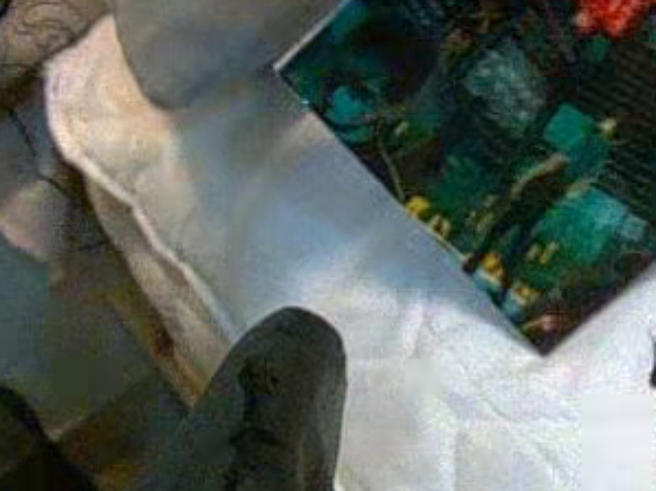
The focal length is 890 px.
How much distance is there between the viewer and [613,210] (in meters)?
0.299

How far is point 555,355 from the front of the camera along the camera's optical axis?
305 millimetres

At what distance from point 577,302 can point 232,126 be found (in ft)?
0.674

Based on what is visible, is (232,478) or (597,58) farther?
(597,58)

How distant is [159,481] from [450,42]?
0.795ft

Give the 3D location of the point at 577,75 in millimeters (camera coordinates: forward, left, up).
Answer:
(289, -82, 56)

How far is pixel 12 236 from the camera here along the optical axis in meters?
0.611

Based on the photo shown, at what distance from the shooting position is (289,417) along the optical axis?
0.080 meters

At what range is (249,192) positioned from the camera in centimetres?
42.6

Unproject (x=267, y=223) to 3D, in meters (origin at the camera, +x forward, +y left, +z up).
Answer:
(0.414, 0.027, 0.009)

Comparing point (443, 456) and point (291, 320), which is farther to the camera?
point (443, 456)

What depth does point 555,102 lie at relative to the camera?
29.3 cm

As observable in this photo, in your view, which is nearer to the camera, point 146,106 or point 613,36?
point 613,36

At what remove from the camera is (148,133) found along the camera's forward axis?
473mm

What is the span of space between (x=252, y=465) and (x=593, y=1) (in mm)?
247

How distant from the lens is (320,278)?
0.383m

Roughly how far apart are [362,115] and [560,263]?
0.085 metres

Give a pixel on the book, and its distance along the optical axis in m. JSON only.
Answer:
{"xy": [617, 93], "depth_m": 0.288}
